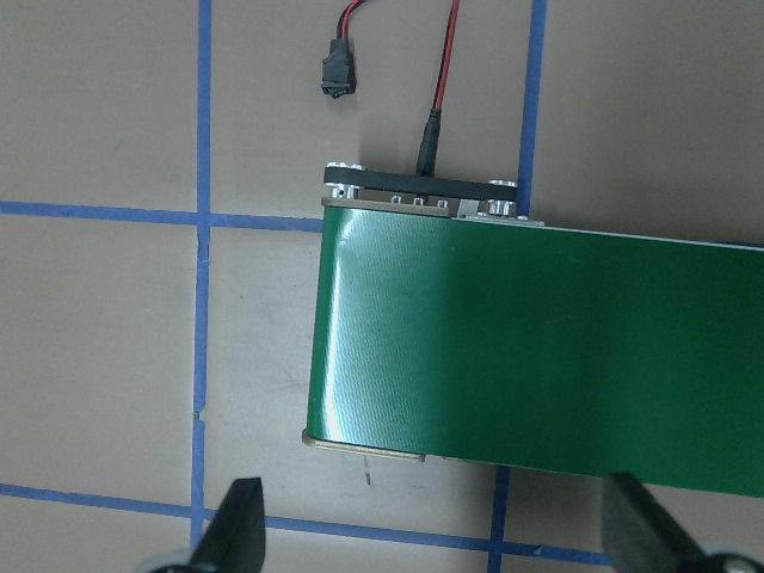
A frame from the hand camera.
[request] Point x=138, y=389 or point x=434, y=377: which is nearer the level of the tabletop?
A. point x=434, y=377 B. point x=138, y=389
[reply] B. point x=138, y=389
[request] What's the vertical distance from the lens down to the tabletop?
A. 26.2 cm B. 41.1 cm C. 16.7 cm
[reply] B. 41.1 cm
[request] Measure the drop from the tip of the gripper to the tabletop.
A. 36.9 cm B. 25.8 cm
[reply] B. 25.8 cm
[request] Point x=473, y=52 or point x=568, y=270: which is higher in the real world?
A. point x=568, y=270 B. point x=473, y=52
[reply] A. point x=568, y=270
